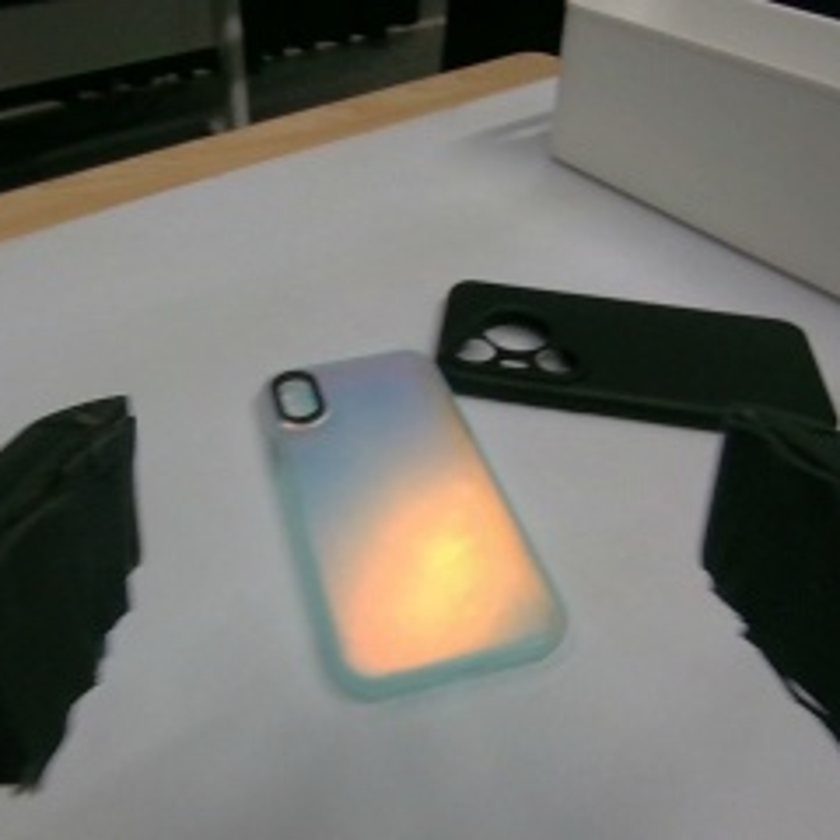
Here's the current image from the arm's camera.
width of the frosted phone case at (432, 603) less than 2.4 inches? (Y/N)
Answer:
N.
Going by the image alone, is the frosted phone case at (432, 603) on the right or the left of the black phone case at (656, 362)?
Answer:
Left.
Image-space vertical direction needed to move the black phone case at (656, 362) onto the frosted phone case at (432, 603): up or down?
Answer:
Down.
